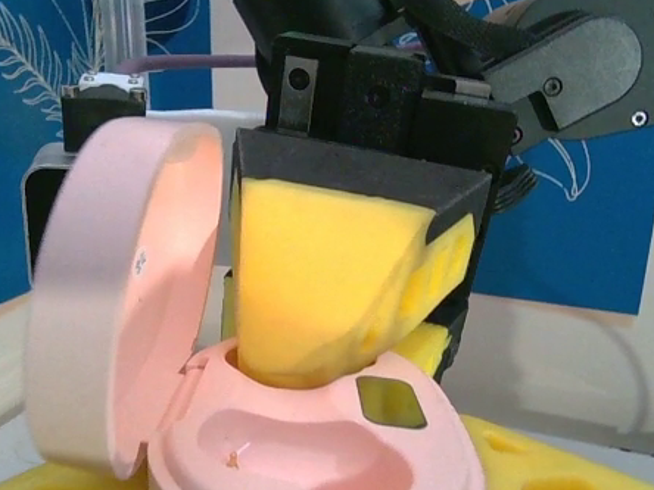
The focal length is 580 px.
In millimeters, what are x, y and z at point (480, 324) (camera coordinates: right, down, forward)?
(186, 96, 710)

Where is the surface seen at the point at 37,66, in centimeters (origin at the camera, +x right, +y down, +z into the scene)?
(-33.3, -20.5, 64.8)

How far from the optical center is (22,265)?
658 millimetres

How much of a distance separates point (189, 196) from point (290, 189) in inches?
0.72

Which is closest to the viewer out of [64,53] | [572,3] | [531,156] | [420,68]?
[420,68]

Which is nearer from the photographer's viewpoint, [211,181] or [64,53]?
[211,181]

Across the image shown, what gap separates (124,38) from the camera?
0.749 meters

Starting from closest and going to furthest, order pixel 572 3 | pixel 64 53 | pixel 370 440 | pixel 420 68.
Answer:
1. pixel 370 440
2. pixel 420 68
3. pixel 572 3
4. pixel 64 53

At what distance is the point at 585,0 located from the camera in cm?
20.3

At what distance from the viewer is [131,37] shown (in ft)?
2.469

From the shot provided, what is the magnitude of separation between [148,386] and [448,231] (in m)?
0.059

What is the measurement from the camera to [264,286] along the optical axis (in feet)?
0.301

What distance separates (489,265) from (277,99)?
0.572m

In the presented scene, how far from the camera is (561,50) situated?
0.197 meters

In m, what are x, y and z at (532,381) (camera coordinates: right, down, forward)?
(0.247, 0.165, 0.706)

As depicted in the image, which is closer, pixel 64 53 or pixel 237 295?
pixel 237 295

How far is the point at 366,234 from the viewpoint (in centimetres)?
9.4

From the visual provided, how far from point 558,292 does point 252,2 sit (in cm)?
55.9

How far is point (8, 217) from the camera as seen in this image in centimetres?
63.2

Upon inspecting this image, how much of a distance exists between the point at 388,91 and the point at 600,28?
0.098 meters

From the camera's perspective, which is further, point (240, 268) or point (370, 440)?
point (240, 268)

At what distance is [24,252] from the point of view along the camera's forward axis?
0.658 m

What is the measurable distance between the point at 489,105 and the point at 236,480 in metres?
0.113
